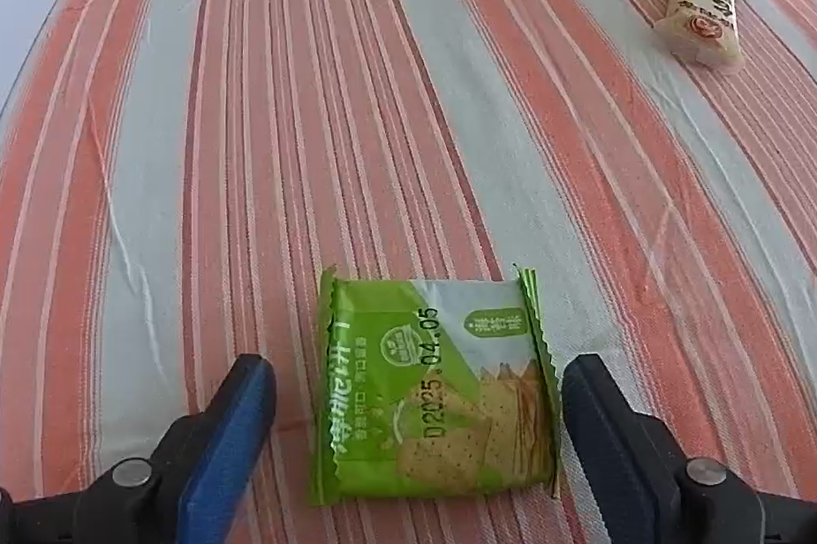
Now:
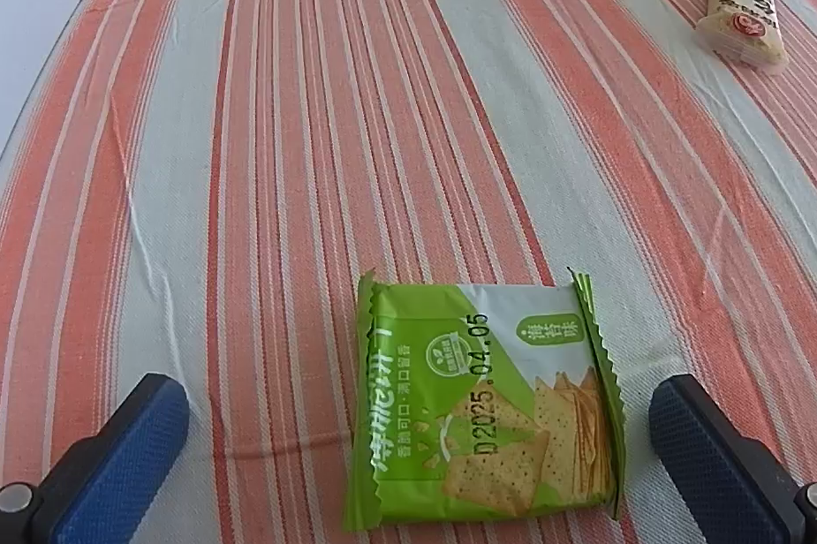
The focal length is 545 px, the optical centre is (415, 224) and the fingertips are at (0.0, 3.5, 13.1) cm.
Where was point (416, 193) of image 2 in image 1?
[375, 193]
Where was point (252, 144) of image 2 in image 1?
[222, 145]
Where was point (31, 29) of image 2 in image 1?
[10, 30]
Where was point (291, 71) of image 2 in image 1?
[259, 72]
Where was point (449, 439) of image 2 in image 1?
[401, 423]
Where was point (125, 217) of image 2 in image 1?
[104, 217]
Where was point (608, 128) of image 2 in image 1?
[560, 129]
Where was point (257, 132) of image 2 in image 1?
[227, 133]
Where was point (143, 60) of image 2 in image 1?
[118, 60]
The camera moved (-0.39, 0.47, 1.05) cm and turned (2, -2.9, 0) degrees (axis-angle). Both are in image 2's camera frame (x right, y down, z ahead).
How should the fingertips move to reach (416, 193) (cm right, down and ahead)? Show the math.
Same point in image 1: (375, 193)
Lens distortion: small
Corrected for the turn = (375, 193) rotated by (-2, 2.9, 0) degrees = (403, 212)
Parallax in y = 212 - 193 = 19 px
Pixels from centre = 212 - 224 = -12 px
Depth = (focal length * move down - pixels from centre * move ahead) / parallax = (545 * 0.47 - (-12) * 1.05) / 19 = (256.15 - (-12.6)) / 19 = 268.75 / 19 = 14.1 cm
Right of the camera = (x - centre x) * depth / focal length = (416 - 415) * 14.1 / 545 = 0.0 cm
Down from the camera = (y - centre y) * depth / focal length = (193 - 224) * 14.1 / 545 = -0.8 cm
Offset = (right, down, depth) - fingertips = (0.0, -0.8, 14.1) - (0.0, 3.5, 13.1) = (0.0, -4.3, 1.0) cm
Between the fingers? no
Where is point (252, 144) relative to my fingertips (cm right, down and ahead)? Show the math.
Same point in image 1: (222, 145)
Lens distortion: small
Corrected for the turn = (222, 145) rotated by (-2, 2.9, 0) degrees = (253, 165)
Parallax in y = 165 - 144 = 21 px
Pixels from centre = 165 - 224 = -59 px
Depth = (focal length * move down - pixels from centre * move ahead) / parallax = (545 * 0.47 - (-59) * 1.05) / 21 = (256.15 - (-61.95)) / 21 = 318.1 / 21 = 15.1 cm
Right of the camera ~ -4.7 cm
Down from the camera ~ -2.3 cm
Offset = (right, down, depth) - fingertips = (-4.7, -2.3, 15.1) - (0.0, 3.5, 13.1) = (-4.7, -5.8, 2.0) cm
Between the fingers? no
